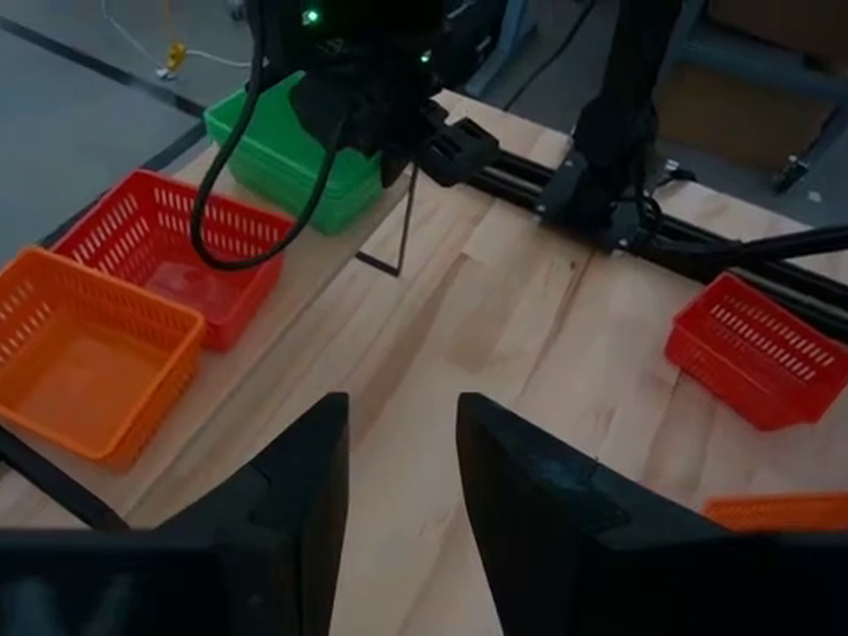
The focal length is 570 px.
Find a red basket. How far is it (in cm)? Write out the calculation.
Pixel: (772, 368)
Edge pixels: (723, 400), (789, 314)
Apparent size = √((789 - 723)² + (400 - 314)²) = 108 px
Real size ≈ 12.0 cm
Distance from the camera = focal length × real size / apparent size = 570 × 12.0 / 108 = 63.3 cm
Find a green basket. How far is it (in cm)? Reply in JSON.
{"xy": [278, 158], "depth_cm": 45.4}
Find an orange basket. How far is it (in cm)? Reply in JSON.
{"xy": [66, 350], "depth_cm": 43.1}
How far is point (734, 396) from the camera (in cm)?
59.0
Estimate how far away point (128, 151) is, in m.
2.114
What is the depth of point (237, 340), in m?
0.442
